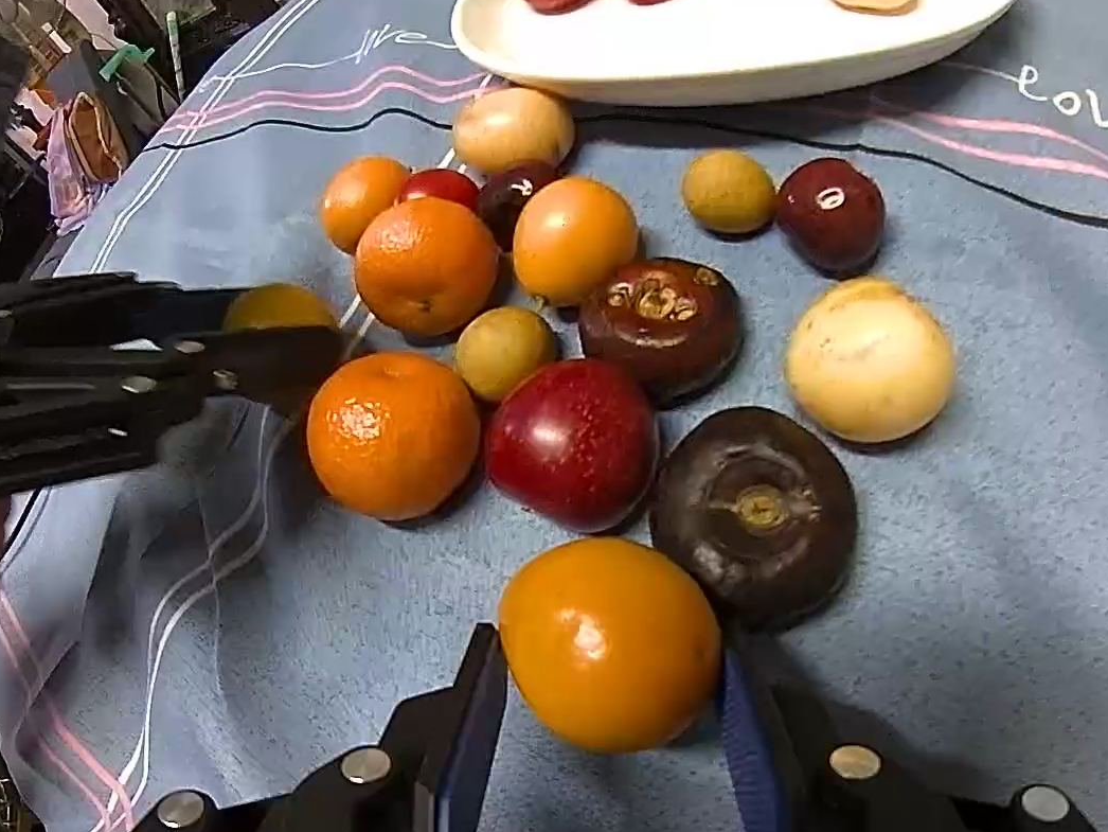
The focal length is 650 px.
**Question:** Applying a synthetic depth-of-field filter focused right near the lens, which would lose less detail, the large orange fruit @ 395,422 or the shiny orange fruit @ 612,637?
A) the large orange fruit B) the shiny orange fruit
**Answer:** B) the shiny orange fruit

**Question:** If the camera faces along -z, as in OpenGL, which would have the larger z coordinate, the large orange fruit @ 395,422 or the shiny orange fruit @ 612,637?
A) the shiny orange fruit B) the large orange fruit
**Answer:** A) the shiny orange fruit

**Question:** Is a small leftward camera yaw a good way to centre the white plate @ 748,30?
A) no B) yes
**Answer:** A) no

